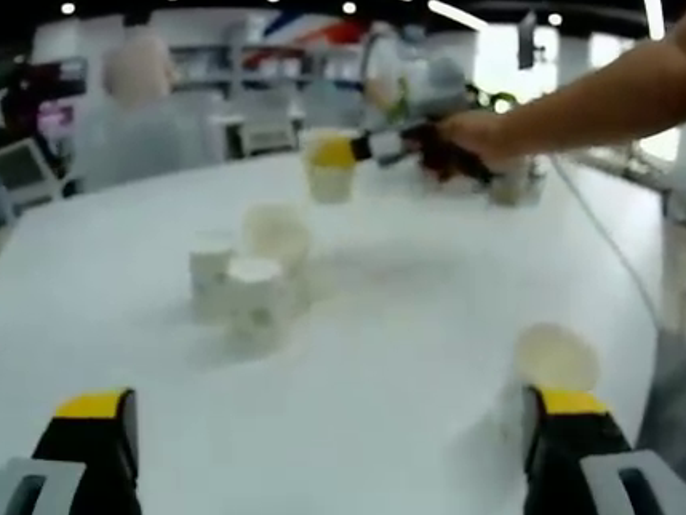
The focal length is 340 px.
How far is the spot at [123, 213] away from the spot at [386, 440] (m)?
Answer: Straight line: 0.717 m.
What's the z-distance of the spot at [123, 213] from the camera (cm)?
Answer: Roughly 65.6 cm from the viewpoint.
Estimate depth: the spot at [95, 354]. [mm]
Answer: Close to 286 mm.
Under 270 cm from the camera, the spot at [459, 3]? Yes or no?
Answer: no
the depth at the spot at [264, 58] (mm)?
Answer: About 4705 mm from the camera.
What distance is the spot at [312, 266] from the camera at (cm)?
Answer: Approximately 48.3 cm.
